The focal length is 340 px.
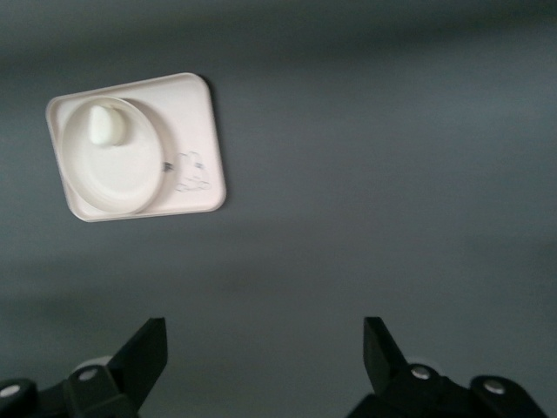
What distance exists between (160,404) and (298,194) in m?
0.526

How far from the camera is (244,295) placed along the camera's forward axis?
1.937ft

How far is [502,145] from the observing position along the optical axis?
18.13 inches

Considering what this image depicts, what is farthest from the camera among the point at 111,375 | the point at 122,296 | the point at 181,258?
the point at 122,296

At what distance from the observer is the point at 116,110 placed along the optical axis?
55.9 cm

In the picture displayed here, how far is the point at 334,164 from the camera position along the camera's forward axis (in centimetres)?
51.0

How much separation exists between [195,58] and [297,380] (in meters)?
0.572

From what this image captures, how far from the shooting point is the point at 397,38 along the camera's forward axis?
45.6cm

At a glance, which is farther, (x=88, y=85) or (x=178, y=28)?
(x=88, y=85)

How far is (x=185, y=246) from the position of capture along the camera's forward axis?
0.592 m

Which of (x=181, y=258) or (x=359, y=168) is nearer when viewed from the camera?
(x=359, y=168)

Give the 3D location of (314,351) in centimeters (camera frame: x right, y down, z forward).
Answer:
(5.9, 24.7, 58.8)

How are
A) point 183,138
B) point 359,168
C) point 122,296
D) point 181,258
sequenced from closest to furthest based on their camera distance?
point 359,168
point 183,138
point 181,258
point 122,296

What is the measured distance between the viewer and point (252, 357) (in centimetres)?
61.6

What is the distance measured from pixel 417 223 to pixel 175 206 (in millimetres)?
394

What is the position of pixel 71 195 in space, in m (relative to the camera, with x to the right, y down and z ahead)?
(-0.382, -0.027, 0.612)

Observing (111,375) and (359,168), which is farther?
(359,168)

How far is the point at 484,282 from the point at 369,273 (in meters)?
0.170

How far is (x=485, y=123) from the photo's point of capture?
0.458 metres

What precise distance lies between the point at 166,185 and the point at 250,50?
0.845 ft

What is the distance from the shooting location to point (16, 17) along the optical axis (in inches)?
21.96

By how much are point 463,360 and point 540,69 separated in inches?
17.41

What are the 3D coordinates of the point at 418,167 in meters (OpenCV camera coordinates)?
(0.200, -0.062, 0.488)
